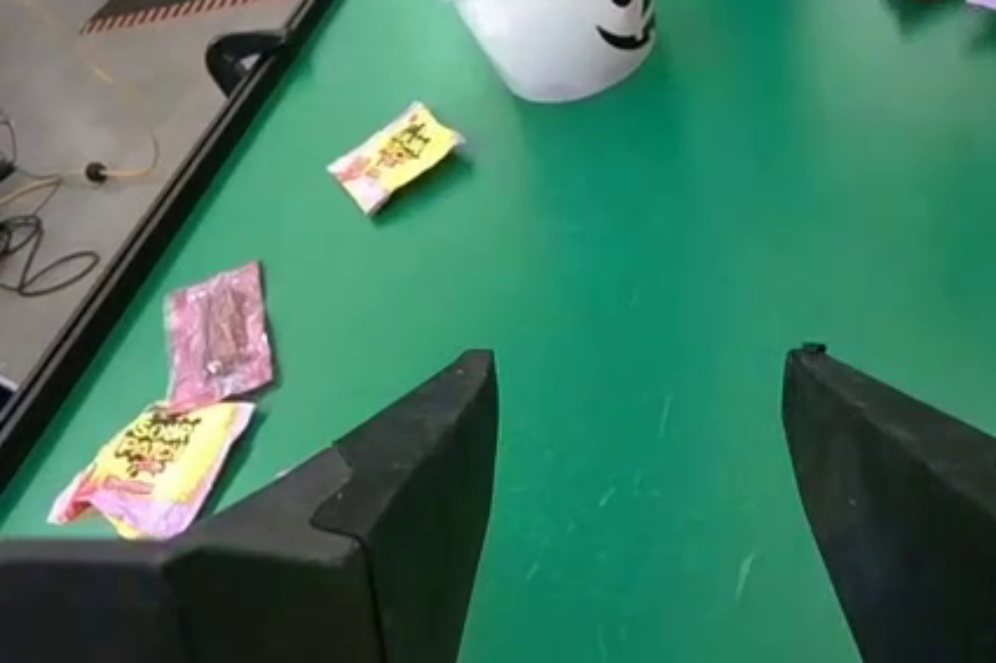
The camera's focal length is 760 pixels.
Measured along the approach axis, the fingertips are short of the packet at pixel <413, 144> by 39.0 centimetres.
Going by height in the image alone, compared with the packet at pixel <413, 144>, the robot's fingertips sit lower.
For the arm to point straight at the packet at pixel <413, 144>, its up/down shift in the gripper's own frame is 4.9 centimetres down.
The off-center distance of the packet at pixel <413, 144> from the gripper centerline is 11.6 centimetres to the left.
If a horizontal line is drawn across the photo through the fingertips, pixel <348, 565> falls below it.
